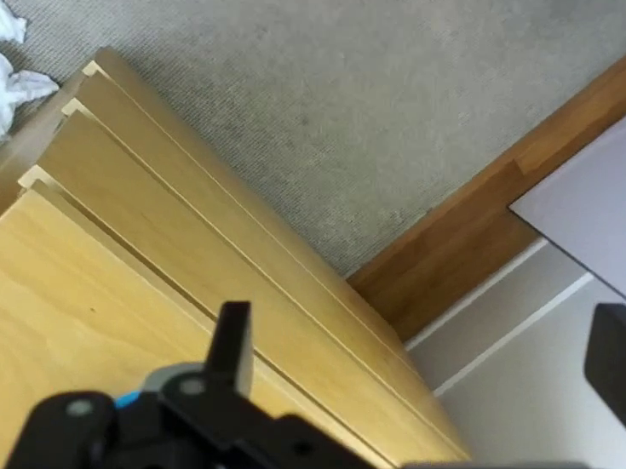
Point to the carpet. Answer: 329,119
